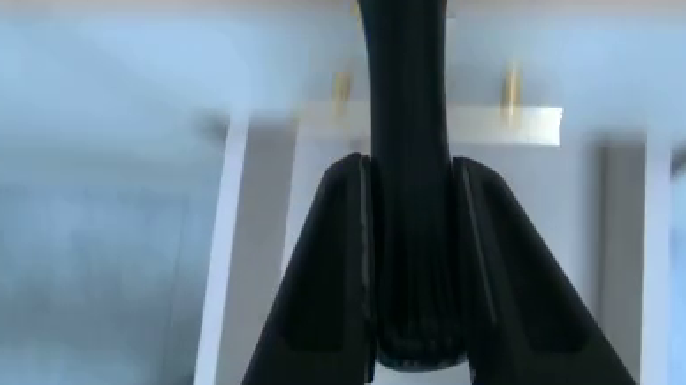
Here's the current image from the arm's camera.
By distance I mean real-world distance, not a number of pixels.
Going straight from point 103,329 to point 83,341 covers 45 mm.
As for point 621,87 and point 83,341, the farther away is point 83,341.
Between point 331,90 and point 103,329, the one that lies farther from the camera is point 103,329.
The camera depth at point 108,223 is 1122 mm.
